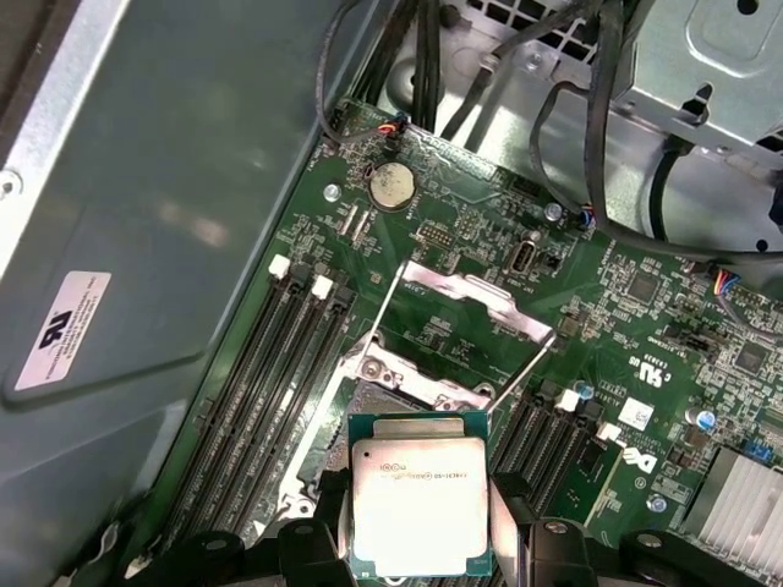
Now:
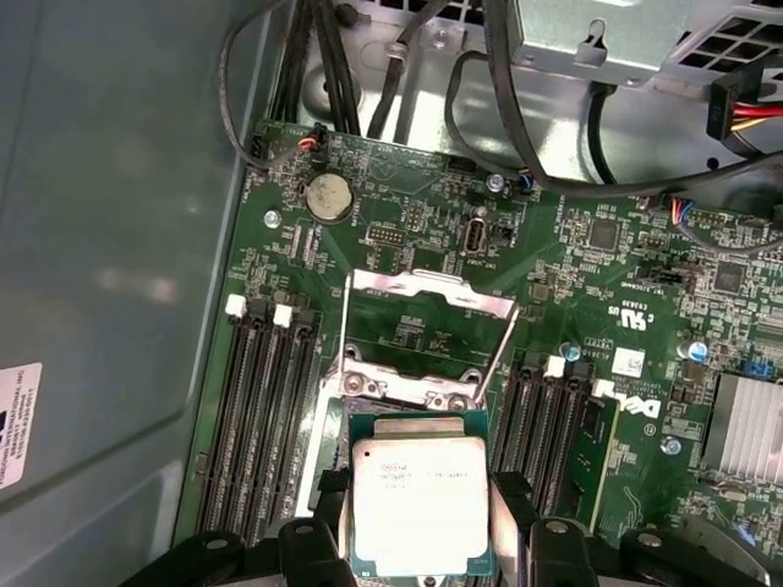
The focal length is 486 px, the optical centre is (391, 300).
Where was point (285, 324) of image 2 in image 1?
[322, 296]
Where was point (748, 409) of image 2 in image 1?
[740, 486]
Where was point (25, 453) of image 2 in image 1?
[73, 355]
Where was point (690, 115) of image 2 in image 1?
[753, 195]
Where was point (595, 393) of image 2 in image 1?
[600, 435]
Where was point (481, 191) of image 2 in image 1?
[537, 216]
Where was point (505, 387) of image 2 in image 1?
[514, 408]
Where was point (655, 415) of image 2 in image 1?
[648, 470]
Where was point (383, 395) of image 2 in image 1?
[396, 387]
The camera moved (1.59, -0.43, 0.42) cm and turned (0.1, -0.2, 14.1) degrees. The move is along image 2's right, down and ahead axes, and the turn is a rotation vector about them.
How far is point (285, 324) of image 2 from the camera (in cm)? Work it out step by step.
In image 1: (322, 296)
Lens distortion: small
Corrected for the turn = (322, 296) rotated by (-0.1, 0.2, -14.1) degrees = (325, 314)
Shift in x = 325 - 285 = 40 px
Pixels from centre = 325 - 391 = -66 px
Depth = (focal length * move right - pixels from centre * move ahead) / shift = (486 * 1.59 - (-66) * 0.42) / 40 = (772.74 - (-27.72)) / 40 = 800.46 / 40 = 20.0 cm
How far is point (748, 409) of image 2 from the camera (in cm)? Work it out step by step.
In image 1: (740, 486)
Lens distortion: small
Corrected for the turn = (740, 486) rotated by (-0.1, 0.2, -14.1) degrees = (778, 396)
Shift in x = 778 - 748 = 30 px
Pixels from centre = 778 - 391 = 387 px
Depth = (focal length * move right - pixels from centre * move ahead) / shift = (486 * 1.59 - 387 * 0.42) / 30 = (772.74 - 162.54) / 30 = 610.2 / 30 = 20.3 cm
